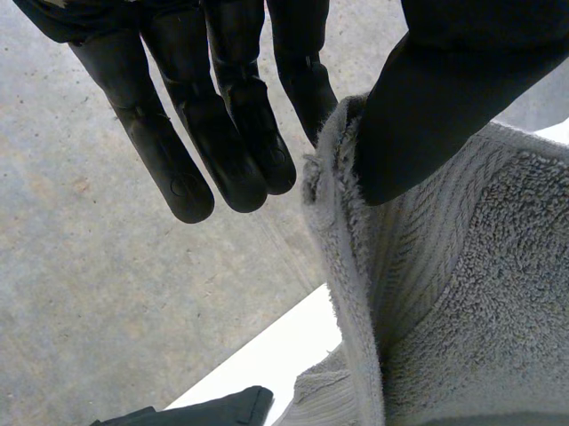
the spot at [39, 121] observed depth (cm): 60.1
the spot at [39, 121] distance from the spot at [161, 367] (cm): 48.5
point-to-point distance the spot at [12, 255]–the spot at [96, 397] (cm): 27.6
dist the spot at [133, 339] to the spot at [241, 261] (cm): 23.5
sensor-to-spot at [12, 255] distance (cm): 57.0
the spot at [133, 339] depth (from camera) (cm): 61.3
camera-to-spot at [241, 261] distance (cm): 68.6
